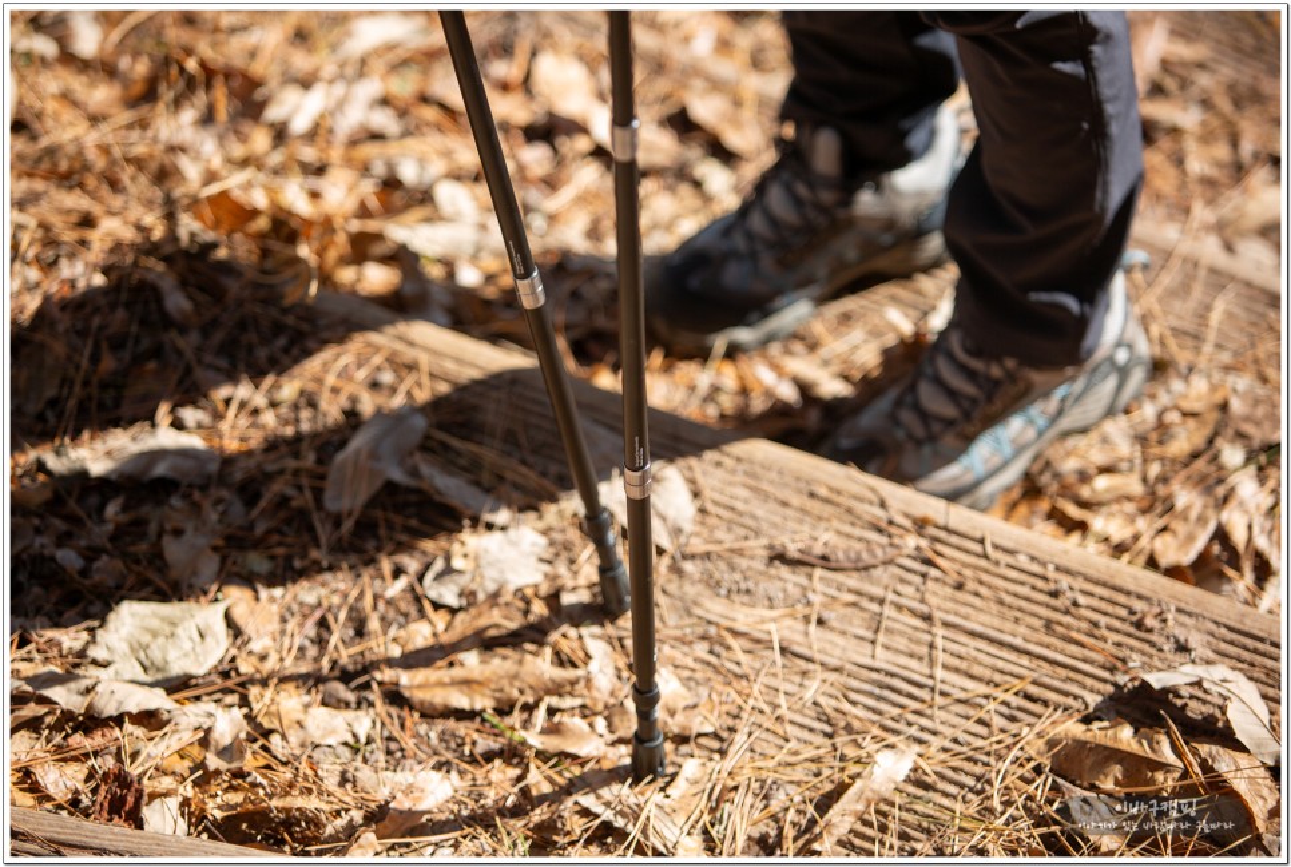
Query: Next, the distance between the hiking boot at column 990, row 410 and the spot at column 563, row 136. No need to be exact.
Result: 65 centimeters
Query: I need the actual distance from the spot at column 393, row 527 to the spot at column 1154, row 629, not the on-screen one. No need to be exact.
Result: 62 centimeters
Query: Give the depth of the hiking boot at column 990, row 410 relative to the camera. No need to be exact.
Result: 115 centimeters
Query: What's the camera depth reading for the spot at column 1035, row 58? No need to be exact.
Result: 89 centimeters
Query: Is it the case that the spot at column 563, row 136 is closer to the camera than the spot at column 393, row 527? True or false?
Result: false
